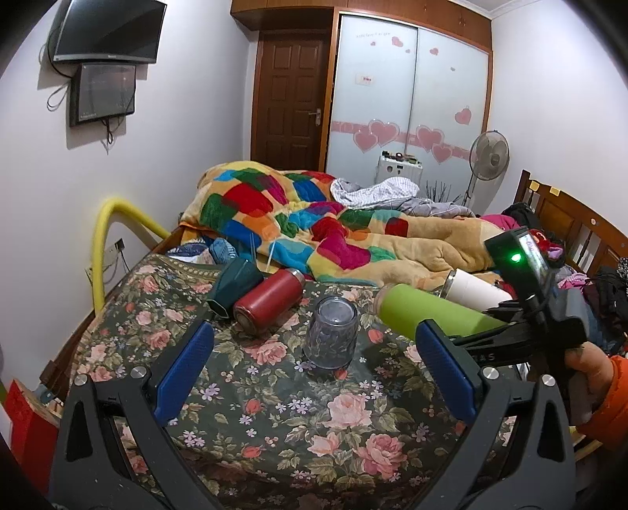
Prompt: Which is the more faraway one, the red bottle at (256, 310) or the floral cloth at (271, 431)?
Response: I think the red bottle.

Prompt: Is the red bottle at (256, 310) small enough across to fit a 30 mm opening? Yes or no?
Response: no

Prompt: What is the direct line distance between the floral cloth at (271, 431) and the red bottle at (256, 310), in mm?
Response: Around 165 mm, point to point.

